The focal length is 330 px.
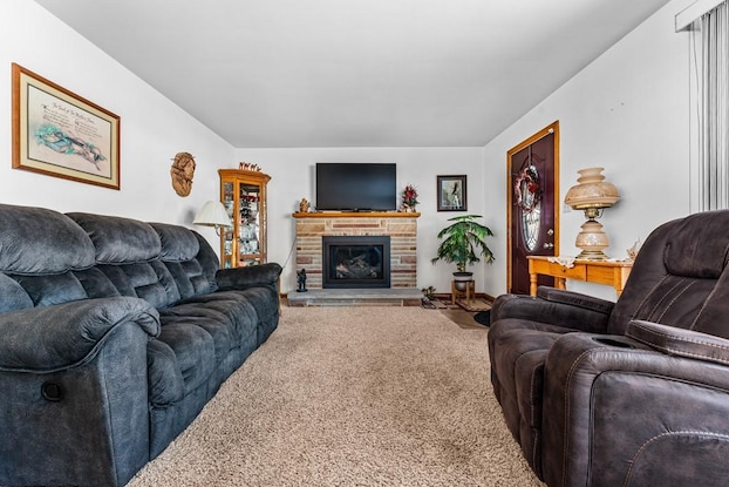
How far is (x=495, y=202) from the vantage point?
5014 mm

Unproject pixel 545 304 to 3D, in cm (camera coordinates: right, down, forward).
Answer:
(99, 33, 181)

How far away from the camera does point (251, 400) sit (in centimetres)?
187

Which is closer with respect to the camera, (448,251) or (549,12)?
(549,12)

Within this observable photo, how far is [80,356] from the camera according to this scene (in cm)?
111

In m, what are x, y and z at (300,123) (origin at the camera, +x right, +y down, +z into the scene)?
(-0.81, -1.51, 4.20)

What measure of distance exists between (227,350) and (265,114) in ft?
9.50

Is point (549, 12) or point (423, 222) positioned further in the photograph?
point (423, 222)

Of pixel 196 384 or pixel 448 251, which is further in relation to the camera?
pixel 448 251

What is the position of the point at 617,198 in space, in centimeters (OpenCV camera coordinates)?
(184, -32, 243)

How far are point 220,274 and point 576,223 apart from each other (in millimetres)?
3373

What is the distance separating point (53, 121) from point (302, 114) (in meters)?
2.28

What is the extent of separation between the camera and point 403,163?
17.5 ft

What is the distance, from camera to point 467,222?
4884mm

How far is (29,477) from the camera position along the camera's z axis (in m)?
1.19

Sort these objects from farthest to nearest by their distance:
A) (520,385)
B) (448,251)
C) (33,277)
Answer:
(448,251) > (33,277) > (520,385)

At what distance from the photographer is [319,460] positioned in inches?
53.7

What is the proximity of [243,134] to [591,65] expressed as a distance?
4037 millimetres

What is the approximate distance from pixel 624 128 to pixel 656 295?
1.65 m

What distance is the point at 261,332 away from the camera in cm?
278

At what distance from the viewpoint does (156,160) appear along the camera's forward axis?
3318 millimetres

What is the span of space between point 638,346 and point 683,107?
6.44ft

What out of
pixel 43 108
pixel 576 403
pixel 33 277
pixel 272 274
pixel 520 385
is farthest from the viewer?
pixel 272 274
